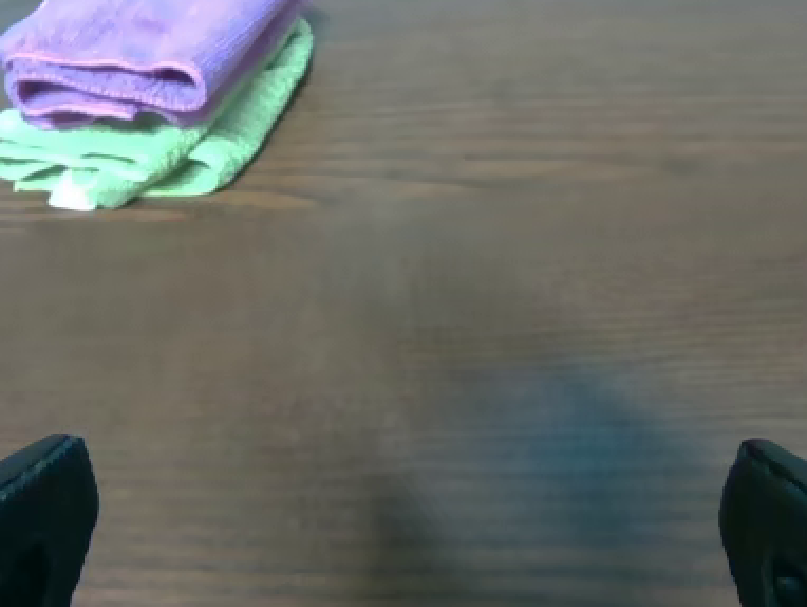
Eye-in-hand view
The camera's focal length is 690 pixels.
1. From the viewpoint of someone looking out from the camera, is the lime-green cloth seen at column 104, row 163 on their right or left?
left
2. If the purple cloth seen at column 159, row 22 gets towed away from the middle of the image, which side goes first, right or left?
left
